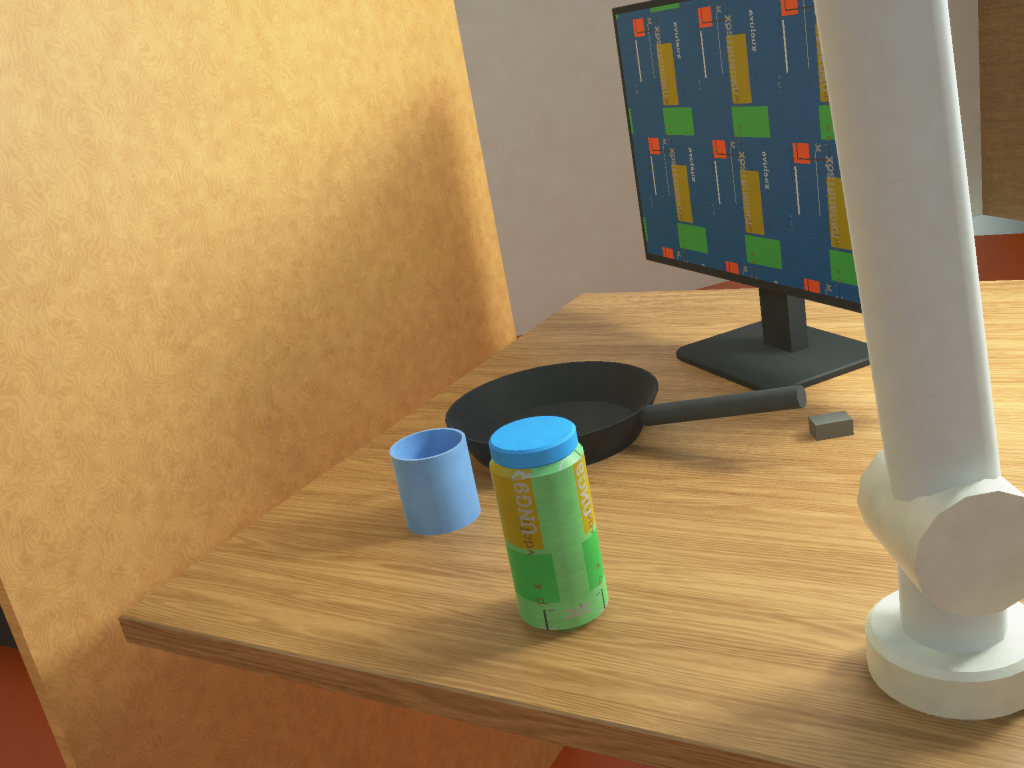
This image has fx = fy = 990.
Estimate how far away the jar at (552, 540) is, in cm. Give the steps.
Physical size ≈ 16.3 cm
Edge pixels: (528, 418), (570, 630)
Size in pixels = √((570 - 528)² + (630 - 418)²) = 216 px
Distance = focal length · physical size / size in pixels = 990 · 16.3 / 216 = 74.7 cm
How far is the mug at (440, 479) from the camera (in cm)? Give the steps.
Physical size ≈ 7.2 cm
Edge pixels: (398, 490), (472, 472)
Size in pixels = √((472 - 398)² + (490 - 472)²) = 76 px
Distance = focal length · physical size / size in pixels = 990 · 7.2 / 76 = 93.8 cm
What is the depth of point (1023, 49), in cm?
474.1
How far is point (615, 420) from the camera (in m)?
1.116
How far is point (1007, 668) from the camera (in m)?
0.578
